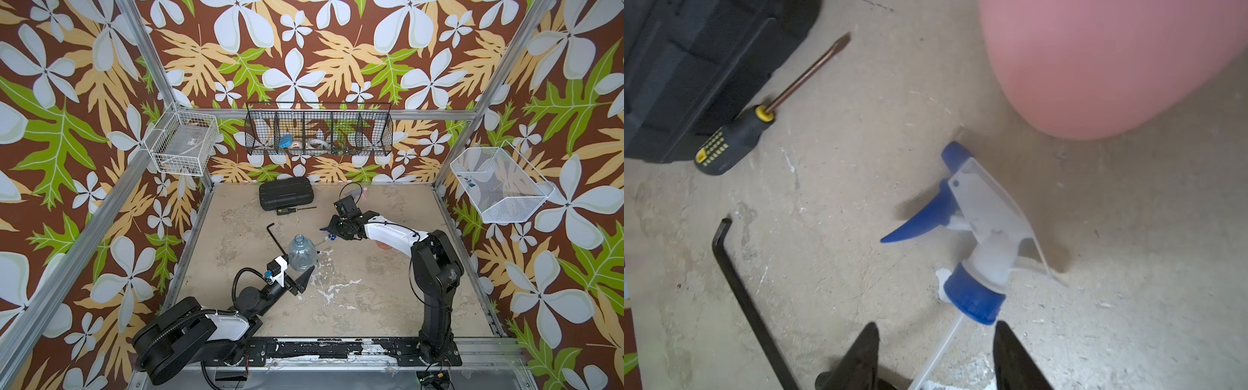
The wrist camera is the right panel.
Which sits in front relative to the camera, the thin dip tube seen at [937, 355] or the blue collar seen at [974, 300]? The blue collar.
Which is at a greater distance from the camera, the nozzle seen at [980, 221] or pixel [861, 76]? Pixel [861, 76].
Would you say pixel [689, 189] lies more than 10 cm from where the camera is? Yes.
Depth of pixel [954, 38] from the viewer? 15.4 cm.
